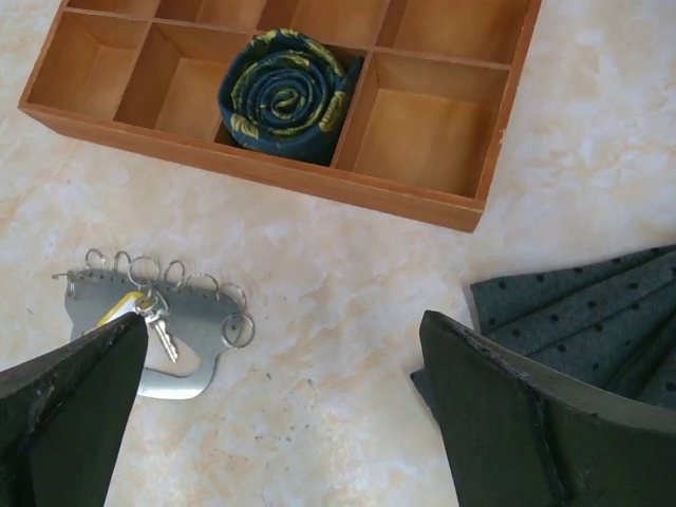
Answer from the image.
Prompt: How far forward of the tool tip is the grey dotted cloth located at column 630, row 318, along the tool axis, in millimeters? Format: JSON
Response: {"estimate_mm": 50}

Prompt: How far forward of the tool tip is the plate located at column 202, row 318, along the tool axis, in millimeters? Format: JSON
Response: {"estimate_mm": 98}

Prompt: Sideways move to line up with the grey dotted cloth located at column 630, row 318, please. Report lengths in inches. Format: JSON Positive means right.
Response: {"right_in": 7.2}

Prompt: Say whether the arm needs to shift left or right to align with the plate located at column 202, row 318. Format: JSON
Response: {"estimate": "left"}

